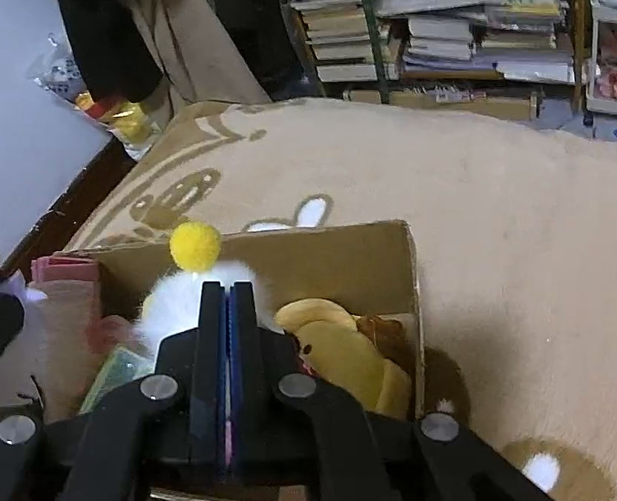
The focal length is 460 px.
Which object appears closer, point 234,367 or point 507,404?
point 234,367

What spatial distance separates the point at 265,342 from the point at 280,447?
1.24 inches

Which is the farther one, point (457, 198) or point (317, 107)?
point (317, 107)

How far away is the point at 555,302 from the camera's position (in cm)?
30.2

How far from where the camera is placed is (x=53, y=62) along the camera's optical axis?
0.96 m

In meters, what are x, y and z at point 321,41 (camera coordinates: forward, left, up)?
(1.013, -0.043, 0.493)

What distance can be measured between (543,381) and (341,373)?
0.14 metres

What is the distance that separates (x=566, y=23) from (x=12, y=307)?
1.10m

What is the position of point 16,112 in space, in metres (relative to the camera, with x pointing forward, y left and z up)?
(0.987, 0.763, 0.349)

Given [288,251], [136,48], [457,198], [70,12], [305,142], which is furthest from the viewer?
[136,48]

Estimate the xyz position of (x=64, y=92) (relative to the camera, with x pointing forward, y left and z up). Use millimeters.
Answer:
(984, 610, 390)

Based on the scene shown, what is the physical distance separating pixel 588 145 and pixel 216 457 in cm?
43.7

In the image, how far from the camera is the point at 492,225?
357mm

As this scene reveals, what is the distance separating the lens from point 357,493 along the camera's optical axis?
61 millimetres

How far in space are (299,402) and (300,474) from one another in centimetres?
1.4

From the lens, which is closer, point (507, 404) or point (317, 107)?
point (507, 404)

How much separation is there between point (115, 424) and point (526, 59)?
3.615ft

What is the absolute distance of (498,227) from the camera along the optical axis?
35.5cm

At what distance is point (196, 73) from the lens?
1.07 meters

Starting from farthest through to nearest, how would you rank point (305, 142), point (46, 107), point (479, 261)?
point (46, 107) → point (305, 142) → point (479, 261)

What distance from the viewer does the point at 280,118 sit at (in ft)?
1.74

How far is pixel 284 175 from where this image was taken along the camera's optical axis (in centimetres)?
46.4

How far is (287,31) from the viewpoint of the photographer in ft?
3.43
